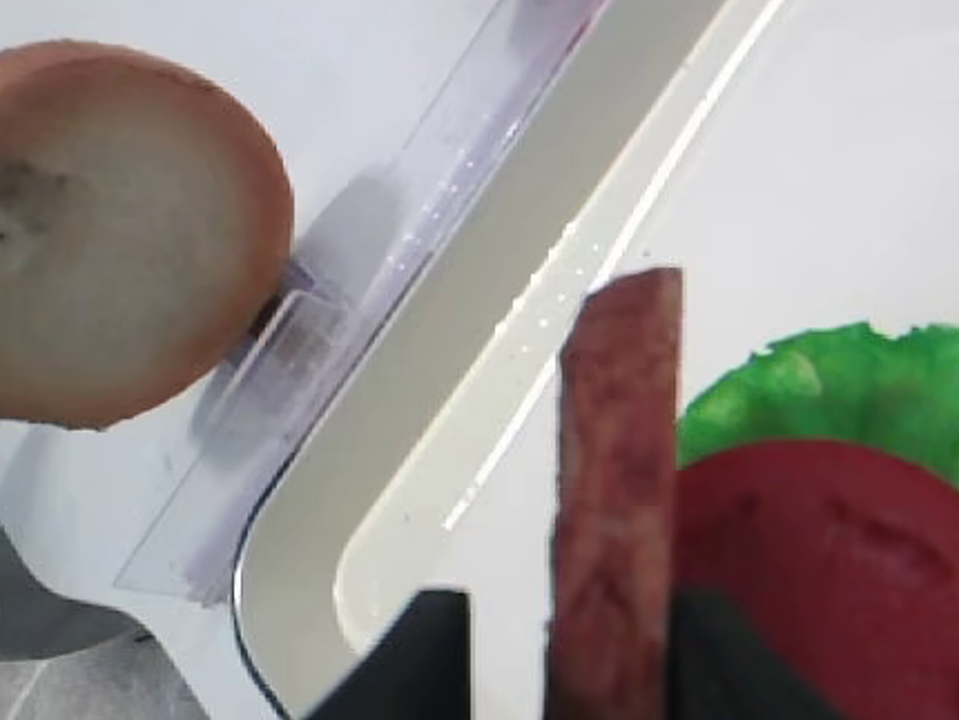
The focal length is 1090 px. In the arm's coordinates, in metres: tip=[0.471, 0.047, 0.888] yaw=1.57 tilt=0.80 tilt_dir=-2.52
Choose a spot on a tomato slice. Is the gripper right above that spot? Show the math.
Tomato slice: pixel (861, 565)
Where the gripper would land: (564, 658)
Gap right in the picture ≈ 0.016 m
Gap up in the picture ≈ 0.017 m
Picture right, in the arm's axes = (cos(yaw), sin(yaw)) = (cos(1.57), sin(1.57)) = (0.001, 1.000)
Picture up, in the arm's axes = (-sin(yaw), cos(yaw)) = (-1.000, 0.001)
Move = gap right * picture right + gap up * picture up = 0.016 * (0.001, 1.000) + 0.017 * (-1.000, 0.001) = (-0.017, 0.016) m
Target = tip + move = (0.471, 0.047) + (-0.017, 0.016) = (0.454, 0.063) m
Distance to move = sqrt((-0.017)^2 + 0.016^2) = 0.023 m
Lined up (within 0.02 m)? 0.023 >= 0.02, so no
